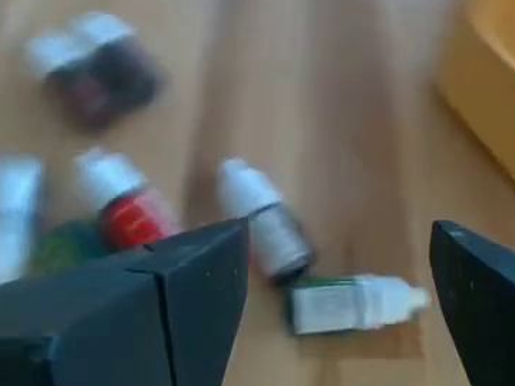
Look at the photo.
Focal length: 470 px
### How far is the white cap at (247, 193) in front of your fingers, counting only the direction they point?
Approximately 2.1 inches.

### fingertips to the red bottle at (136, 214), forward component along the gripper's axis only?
Approximately 1.6 inches.

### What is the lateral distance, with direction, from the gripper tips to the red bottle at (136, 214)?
2.5 inches left.

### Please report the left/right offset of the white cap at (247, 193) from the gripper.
1.2 inches left.

